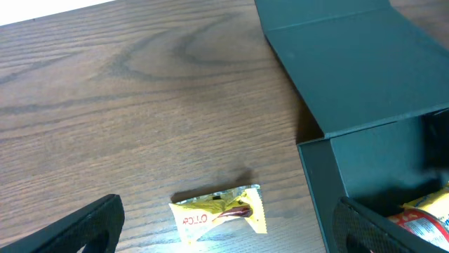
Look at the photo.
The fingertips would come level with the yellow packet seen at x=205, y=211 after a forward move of 11.4 centimetres.
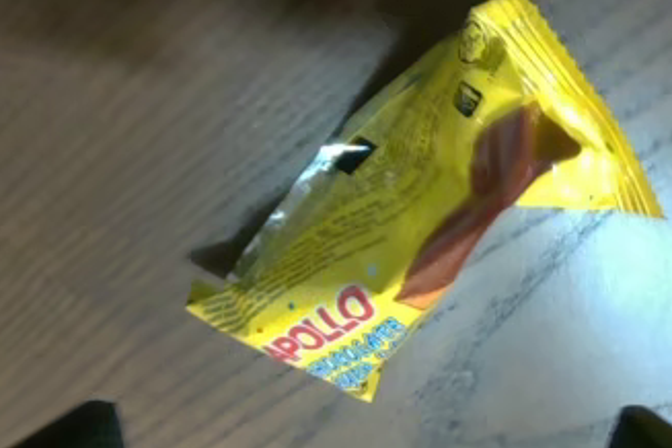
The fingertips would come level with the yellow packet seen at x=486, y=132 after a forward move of 4.3 centimetres.
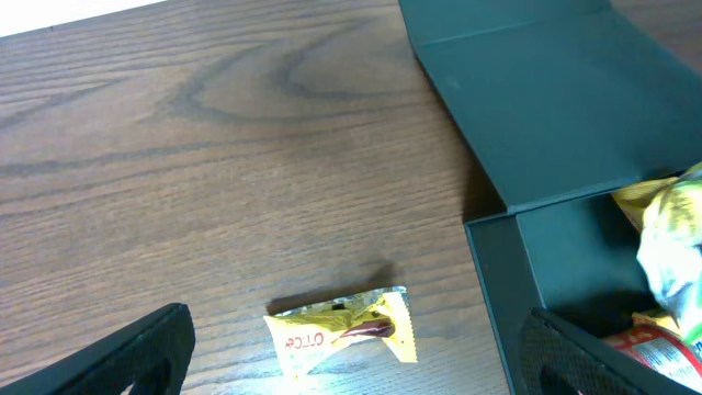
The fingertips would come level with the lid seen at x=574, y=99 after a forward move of 20.6 centimetres.
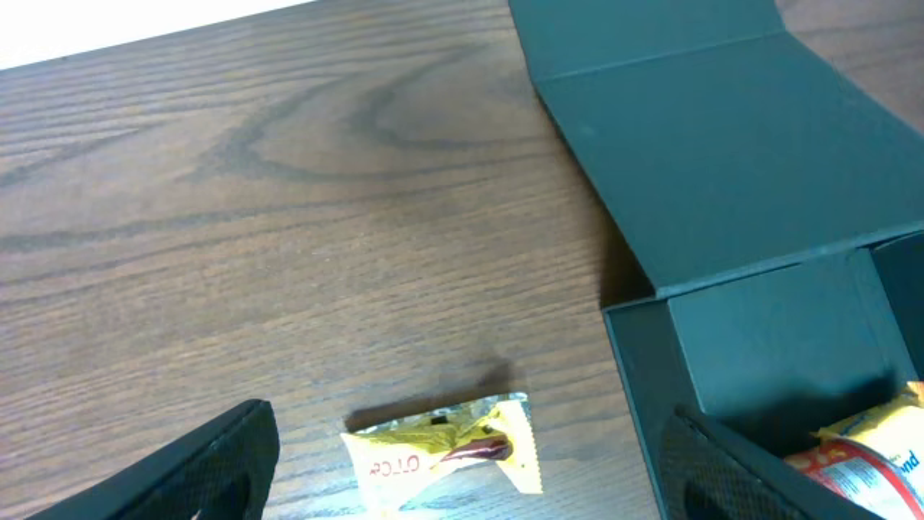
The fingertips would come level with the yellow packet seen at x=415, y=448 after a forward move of 11.1 centimetres.
